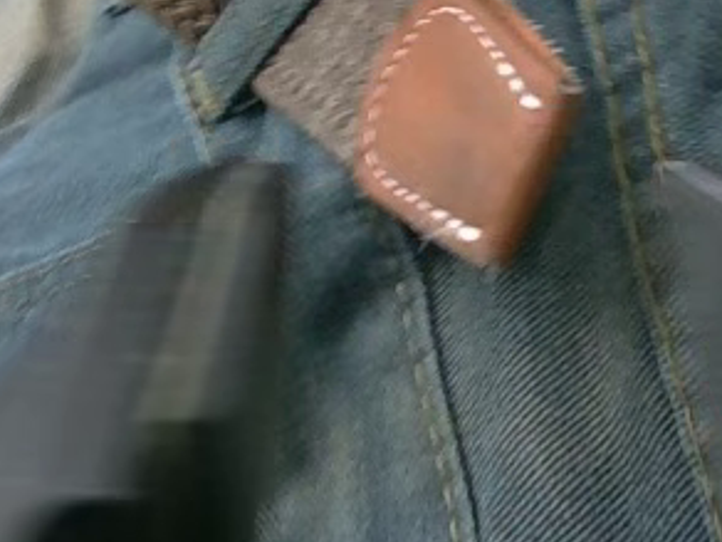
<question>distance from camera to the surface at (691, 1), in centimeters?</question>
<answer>about 13.1 cm</answer>
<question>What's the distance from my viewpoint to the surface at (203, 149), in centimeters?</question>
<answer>about 18.3 cm</answer>
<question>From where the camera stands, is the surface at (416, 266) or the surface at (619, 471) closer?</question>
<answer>the surface at (619, 471)</answer>
